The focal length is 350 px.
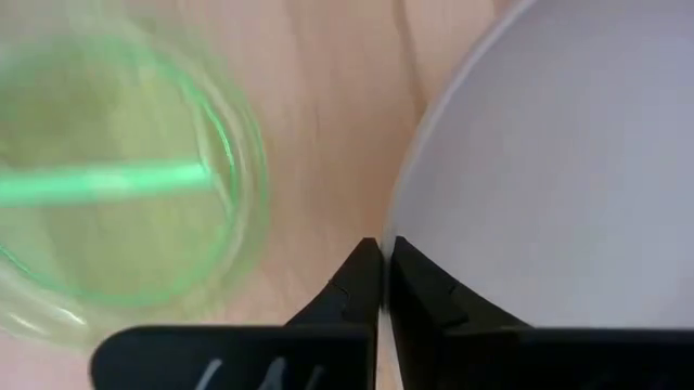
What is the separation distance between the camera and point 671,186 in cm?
13.2

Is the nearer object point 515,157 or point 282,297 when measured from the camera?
point 515,157

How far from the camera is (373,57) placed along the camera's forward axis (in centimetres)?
16.2

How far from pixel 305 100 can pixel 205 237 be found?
80mm

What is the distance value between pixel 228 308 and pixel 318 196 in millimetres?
71

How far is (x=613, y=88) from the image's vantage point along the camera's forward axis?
115 millimetres

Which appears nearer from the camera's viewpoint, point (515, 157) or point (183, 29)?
point (515, 157)

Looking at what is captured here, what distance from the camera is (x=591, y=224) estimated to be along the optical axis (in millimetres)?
133

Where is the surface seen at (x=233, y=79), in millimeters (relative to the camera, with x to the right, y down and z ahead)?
(-52, -54, 157)

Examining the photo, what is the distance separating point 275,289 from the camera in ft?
0.573

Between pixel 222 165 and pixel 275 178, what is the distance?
0.025m

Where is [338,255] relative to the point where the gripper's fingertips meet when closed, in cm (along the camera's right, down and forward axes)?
(-1.6, 0.9, 6.6)

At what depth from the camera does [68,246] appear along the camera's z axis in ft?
0.534

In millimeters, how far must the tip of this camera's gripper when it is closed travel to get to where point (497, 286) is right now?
50

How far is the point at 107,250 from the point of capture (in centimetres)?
16.5

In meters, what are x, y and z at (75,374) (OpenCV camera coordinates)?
(-0.137, 0.088, 0.174)

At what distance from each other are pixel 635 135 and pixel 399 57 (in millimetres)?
98

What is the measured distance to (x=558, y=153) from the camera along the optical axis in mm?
122

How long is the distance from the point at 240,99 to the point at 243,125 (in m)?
0.012

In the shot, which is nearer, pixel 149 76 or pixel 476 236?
pixel 476 236

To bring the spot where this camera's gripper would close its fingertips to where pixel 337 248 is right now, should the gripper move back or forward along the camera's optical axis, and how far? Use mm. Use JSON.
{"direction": "forward", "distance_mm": 65}

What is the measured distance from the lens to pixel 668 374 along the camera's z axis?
3.6 cm

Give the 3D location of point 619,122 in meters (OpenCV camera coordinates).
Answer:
(0.094, -0.026, 0.121)

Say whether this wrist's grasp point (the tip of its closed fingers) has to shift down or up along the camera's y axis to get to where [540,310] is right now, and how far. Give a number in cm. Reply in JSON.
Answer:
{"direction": "down", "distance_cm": 2.4}

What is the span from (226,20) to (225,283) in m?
0.122
